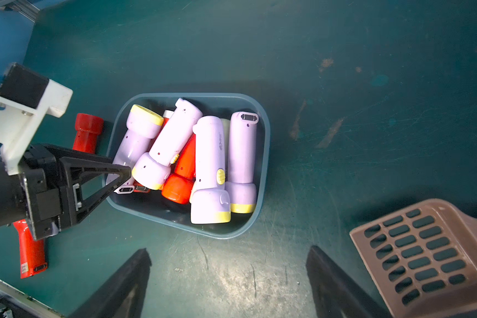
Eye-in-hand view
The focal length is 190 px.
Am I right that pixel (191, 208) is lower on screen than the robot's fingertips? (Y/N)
N.
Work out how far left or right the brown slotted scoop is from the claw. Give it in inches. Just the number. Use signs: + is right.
+8.2
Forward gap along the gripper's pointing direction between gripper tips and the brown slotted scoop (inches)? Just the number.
3.0
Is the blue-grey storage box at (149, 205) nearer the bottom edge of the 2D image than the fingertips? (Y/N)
N.
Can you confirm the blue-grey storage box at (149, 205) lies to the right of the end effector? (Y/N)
N.
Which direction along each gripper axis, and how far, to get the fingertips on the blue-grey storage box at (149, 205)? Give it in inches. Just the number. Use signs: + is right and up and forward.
-4.4, -3.6, +6.1
